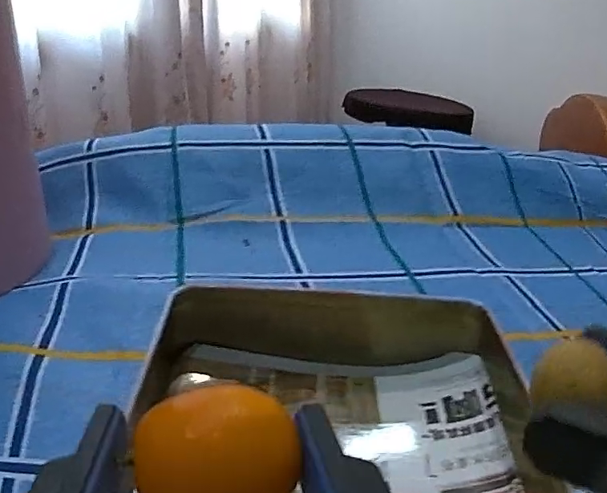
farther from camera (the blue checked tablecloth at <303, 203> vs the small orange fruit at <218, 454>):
blue checked tablecloth
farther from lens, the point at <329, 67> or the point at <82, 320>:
point at <329, 67>
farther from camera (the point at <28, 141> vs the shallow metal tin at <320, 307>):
point at <28, 141>
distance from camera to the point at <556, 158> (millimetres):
467
